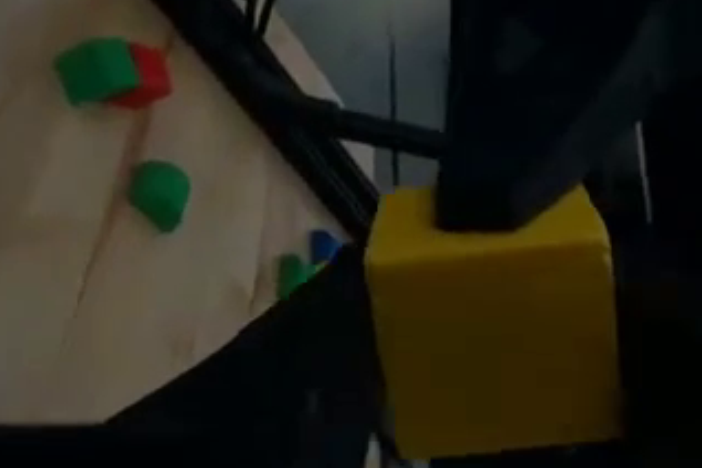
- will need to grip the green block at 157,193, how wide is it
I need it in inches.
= 1.3
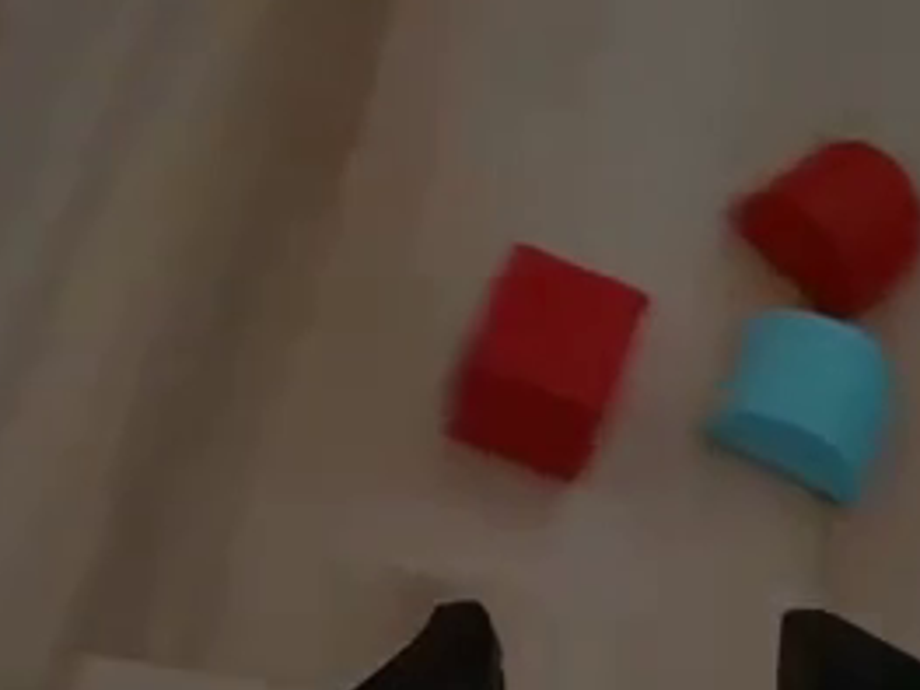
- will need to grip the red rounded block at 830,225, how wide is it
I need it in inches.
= 1.4
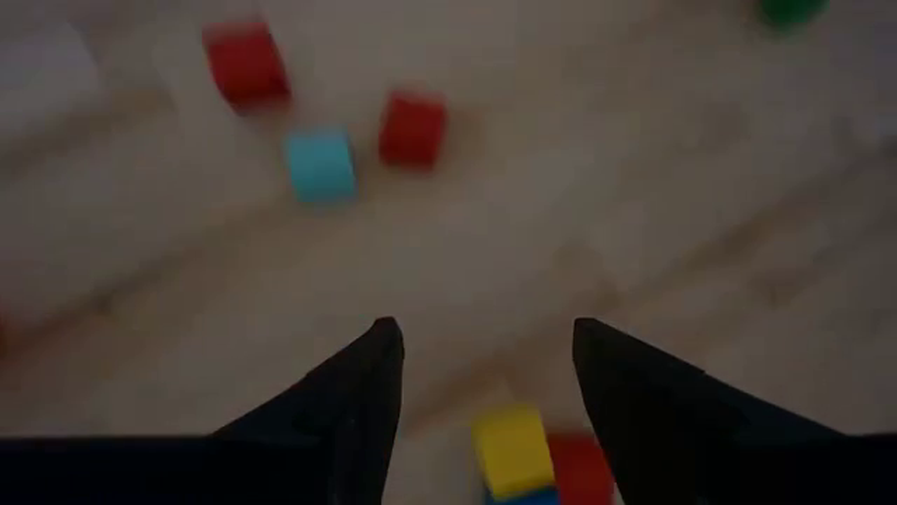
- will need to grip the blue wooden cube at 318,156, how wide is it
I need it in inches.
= 1.2
